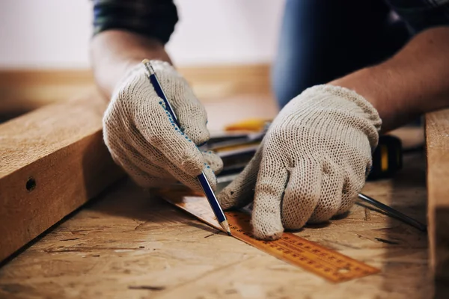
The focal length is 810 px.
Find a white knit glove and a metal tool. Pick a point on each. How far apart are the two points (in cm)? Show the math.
White knit glove: at (308, 161), depth ≈ 66.6 cm
Metal tool: at (393, 212), depth ≈ 70.8 cm
Difference across the image ≈ 9.0 cm
Depth difference = 70.8 - 66.6 = 4.2 cm
Total distance = √(difference across the image² + depth difference²) = √(9.0² + 4.2²) = 9.9 cm
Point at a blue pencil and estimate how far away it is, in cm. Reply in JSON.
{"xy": [202, 176], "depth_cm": 68.3}
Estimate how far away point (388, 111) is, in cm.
78.1
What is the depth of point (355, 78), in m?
0.78
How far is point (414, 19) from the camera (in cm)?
86.7
